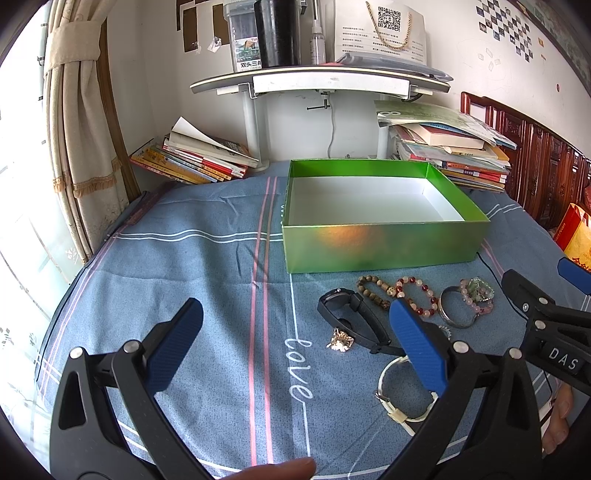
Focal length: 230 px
### Tell me how far into the scene the surface at column 136, row 374 sits, measured from the camera. Use inches.
1.9

### Estimate how far from the lens the surface at column 433, row 127 is. Use inches.
14.3

### distance from camera to the surface at column 116, row 319 (inches)?
8.7

